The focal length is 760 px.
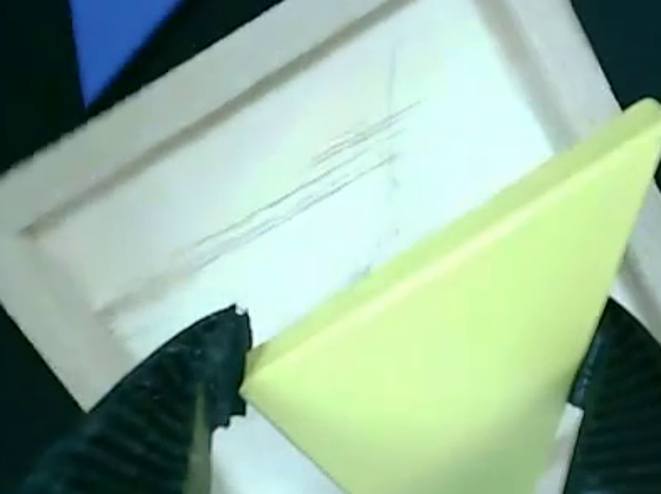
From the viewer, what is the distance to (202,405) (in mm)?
106

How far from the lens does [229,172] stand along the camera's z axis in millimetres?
152

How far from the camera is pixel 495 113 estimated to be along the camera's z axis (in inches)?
5.94

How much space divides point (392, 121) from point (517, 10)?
0.03 m

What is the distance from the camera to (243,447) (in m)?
0.17

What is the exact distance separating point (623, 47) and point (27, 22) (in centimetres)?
11.6

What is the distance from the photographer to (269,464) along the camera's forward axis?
17.2 cm

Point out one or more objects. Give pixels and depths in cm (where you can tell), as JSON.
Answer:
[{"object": "square wooden tray", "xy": [241, 49], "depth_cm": 14.0}, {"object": "flat yellow-green wooden triangle", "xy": [466, 388]}]

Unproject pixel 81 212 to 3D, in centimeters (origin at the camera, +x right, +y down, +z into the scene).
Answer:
(-4.9, -0.7, 15.1)

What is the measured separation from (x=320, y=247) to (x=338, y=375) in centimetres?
4.7

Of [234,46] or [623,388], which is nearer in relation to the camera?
[623,388]

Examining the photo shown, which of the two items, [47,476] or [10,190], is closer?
[47,476]

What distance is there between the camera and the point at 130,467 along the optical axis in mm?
94

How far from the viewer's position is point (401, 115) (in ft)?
0.50

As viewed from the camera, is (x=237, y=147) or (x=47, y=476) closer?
(x=47, y=476)

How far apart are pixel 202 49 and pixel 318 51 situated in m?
0.02

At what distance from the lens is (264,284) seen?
0.16 m

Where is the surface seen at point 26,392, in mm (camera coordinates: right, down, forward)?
(-64, 30, 163)
